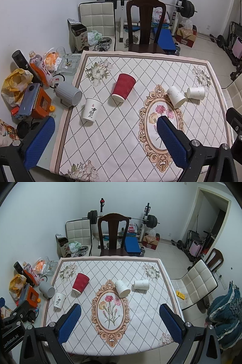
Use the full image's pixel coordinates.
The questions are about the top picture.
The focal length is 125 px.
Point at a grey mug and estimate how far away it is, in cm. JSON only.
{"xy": [69, 93], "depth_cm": 50.0}
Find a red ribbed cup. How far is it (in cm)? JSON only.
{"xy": [123, 88], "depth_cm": 51.1}
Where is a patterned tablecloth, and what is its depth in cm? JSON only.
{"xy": [124, 145], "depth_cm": 42.4}
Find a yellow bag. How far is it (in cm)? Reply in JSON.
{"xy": [16, 82], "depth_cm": 45.3}
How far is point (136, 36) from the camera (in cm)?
196.4
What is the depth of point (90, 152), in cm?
41.5
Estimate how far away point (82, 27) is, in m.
1.058
